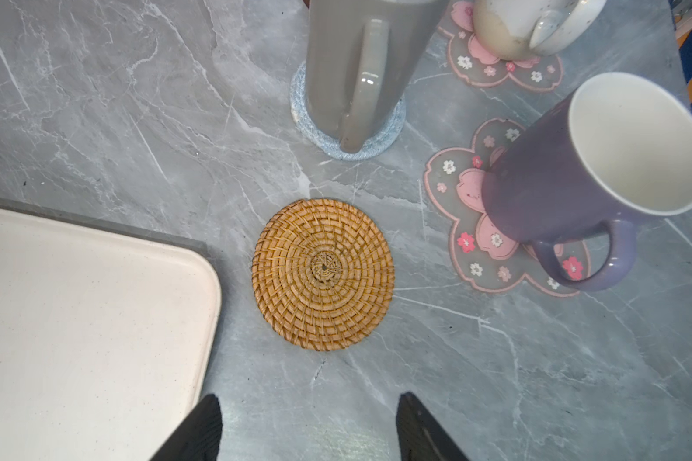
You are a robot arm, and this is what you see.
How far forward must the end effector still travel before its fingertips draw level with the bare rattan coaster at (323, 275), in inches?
Roughly 4.8 in ahead of the tips.

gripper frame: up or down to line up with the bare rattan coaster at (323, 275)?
Move down.

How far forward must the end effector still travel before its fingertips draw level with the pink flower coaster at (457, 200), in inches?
Roughly 6.9 in ahead of the tips.

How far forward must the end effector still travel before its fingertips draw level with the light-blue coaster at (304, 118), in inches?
Roughly 8.2 in ahead of the tips.

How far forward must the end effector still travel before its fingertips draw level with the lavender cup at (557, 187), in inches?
Roughly 4.5 in ahead of the tips.

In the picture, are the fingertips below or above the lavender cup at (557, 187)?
The fingertips appear below the lavender cup at (557, 187) in the picture.

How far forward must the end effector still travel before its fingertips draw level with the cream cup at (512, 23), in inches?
Roughly 9.7 in ahead of the tips.

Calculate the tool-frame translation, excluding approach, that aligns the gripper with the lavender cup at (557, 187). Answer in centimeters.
The gripper should go 15.7 cm to the right and 3.3 cm up.

